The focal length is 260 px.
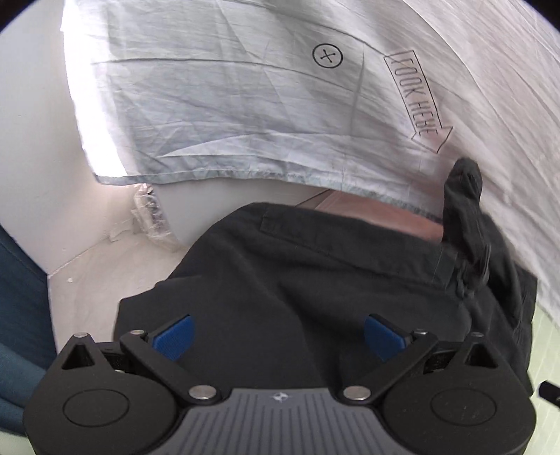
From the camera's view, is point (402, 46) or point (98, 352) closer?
point (98, 352)

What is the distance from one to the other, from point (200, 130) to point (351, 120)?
0.486 feet

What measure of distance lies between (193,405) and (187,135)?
0.202 meters

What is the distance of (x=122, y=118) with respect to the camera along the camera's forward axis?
0.517ft

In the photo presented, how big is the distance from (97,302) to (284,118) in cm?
28.8

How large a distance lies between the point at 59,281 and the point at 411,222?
49.6 centimetres

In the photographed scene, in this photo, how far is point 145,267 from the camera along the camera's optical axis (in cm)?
28.2

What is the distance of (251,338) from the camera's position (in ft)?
0.579

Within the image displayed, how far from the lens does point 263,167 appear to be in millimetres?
248

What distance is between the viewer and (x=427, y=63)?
0.180 metres

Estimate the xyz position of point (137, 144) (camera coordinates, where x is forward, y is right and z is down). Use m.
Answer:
(0.176, -0.116, -0.087)

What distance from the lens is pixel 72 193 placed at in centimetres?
23.6

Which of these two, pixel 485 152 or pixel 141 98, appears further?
pixel 485 152

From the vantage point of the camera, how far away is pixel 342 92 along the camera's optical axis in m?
0.212

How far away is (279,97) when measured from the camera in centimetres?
20.3

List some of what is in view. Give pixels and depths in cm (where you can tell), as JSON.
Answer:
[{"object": "crumpled plastic bag", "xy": [150, 217], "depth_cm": 27.2}, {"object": "shorts", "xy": [314, 279]}, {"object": "white floor", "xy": [104, 265], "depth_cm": 27.9}]

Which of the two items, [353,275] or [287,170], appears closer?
[353,275]

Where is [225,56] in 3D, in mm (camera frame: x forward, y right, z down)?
(158, -43, -151)
